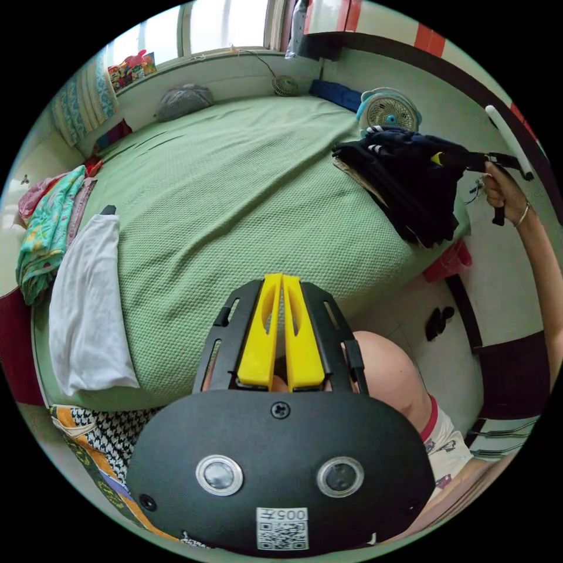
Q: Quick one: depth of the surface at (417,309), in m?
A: Roughly 0.854 m from the viewpoint.
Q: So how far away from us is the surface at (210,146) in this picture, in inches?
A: 16.6 in or so.
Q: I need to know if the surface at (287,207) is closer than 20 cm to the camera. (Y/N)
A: N
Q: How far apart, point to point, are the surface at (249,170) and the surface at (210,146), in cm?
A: It comes to 24.2 cm.
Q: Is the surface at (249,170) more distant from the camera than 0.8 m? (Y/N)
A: N
